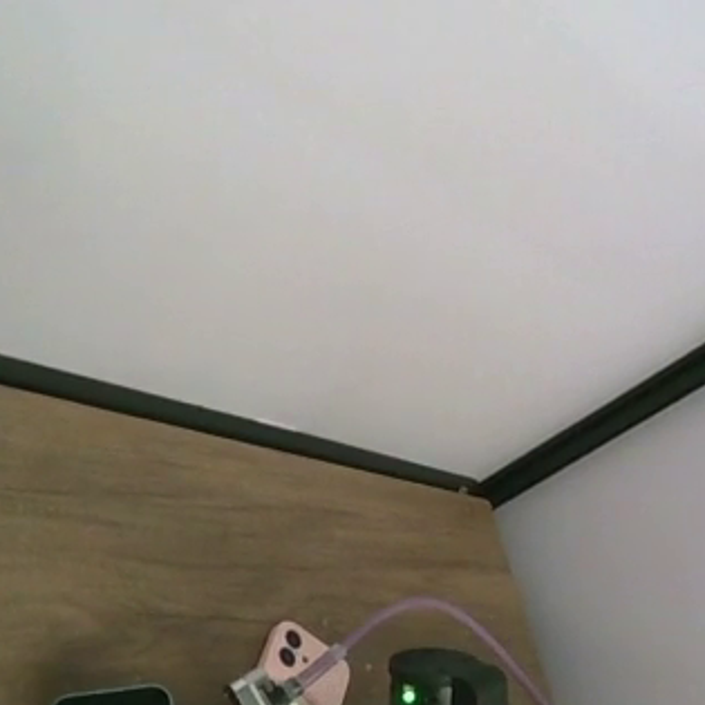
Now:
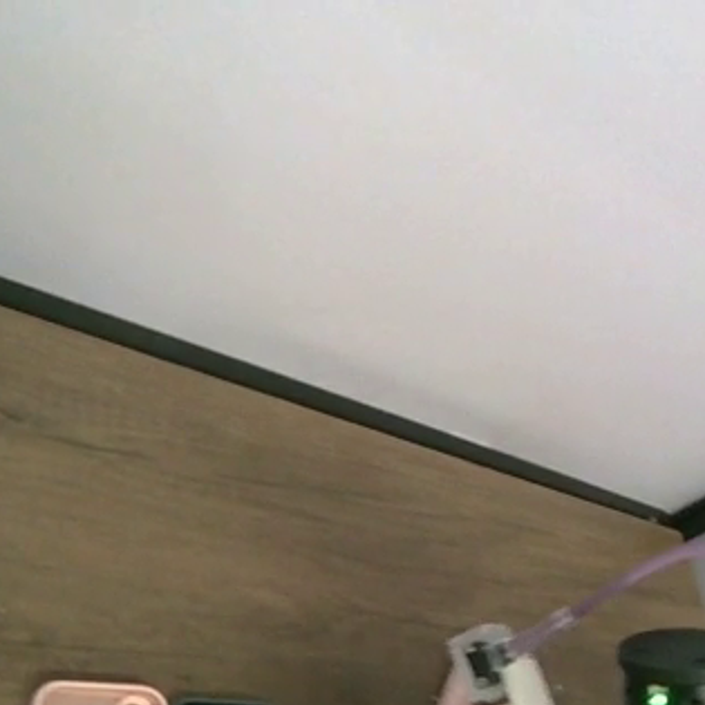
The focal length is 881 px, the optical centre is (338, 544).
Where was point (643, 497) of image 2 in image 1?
[452, 468]
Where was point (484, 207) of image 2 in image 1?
[258, 206]
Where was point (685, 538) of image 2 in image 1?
[493, 506]
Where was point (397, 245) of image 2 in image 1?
[174, 244]
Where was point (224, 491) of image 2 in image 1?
[10, 504]
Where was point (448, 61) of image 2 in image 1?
[201, 67]
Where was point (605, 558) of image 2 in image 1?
[413, 534]
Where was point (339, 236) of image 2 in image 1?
[111, 237]
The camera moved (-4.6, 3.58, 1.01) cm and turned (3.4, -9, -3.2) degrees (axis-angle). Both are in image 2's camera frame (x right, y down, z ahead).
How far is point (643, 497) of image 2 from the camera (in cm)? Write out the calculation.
Same point in image 1: (452, 468)
Lens distortion: small
With the camera's turn undone = (452, 468) rotated by (-3.4, 9, 3.2) degrees = (599, 529)
Disparity in x = 599 - 643 = -44 px
Pixels from centre = 599 - 338 = 261 px
Depth = (focal length · move right - pixels from centre · move ahead) / disparity = (881 · (-4.6) - 261 · 1.01) / (-44) = (-4052.6 - 263.61) / (-44) = -4316.21 / (-44) = 98.1 cm
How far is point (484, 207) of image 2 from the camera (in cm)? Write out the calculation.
Same point in image 1: (258, 206)
Lens distortion: small
With the camera's turn undone = (258, 206) rotated by (-3.4, 9, 3.2) degrees = (414, 265)
Disparity in x = 414 - 484 = -70 px
Pixels from centre = 414 - 338 = 76 px
Depth = (focal length · move right - pixels from centre · move ahead) / disparity = (881 · (-4.6) - 76 · 1.01) / (-70) = (-4052.6 - 76.76) / (-70) = -4129.36 / (-70) = 59.0 cm
